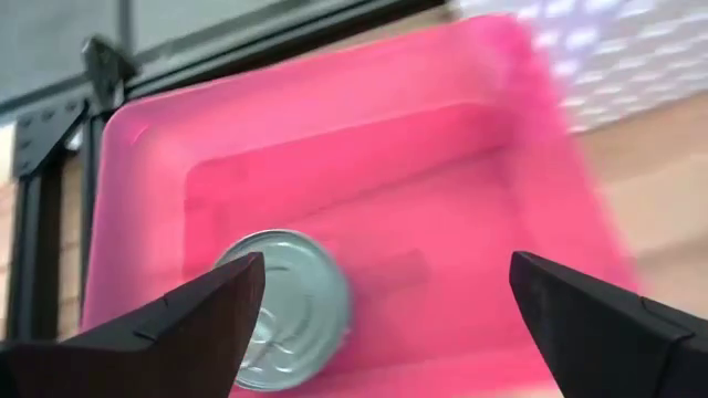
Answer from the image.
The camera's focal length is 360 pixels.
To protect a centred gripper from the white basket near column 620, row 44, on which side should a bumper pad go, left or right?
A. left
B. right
B.
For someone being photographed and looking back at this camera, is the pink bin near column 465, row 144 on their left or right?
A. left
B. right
A.
